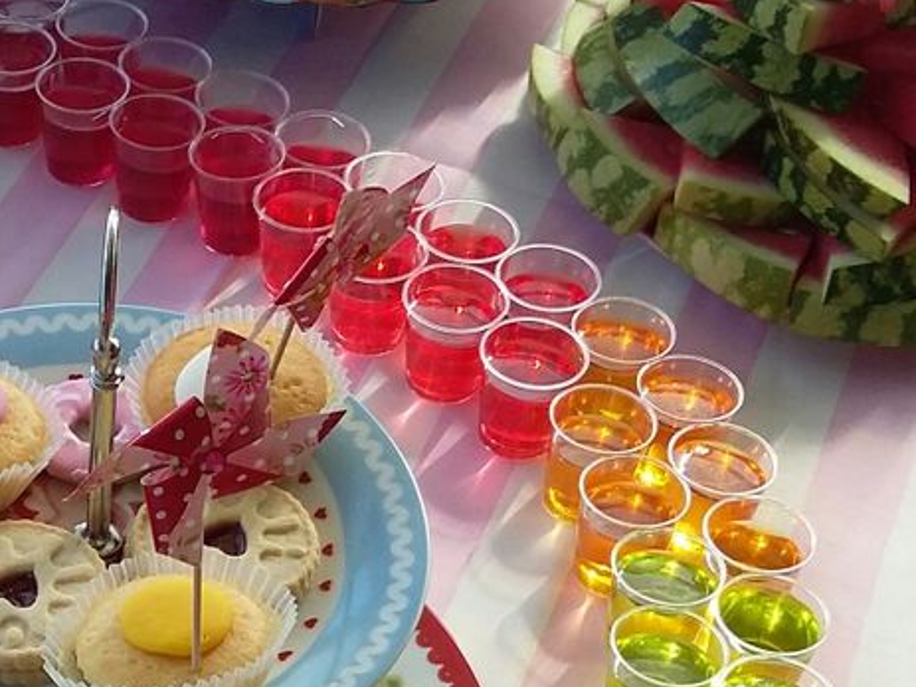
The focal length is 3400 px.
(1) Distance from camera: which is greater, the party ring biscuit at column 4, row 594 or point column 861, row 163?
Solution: point column 861, row 163
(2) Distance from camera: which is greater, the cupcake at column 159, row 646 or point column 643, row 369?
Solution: point column 643, row 369
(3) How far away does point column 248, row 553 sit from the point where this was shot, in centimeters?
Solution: 98.9
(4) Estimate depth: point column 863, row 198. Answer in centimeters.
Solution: 124.7
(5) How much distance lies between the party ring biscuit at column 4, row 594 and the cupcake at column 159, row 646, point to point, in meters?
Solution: 0.089
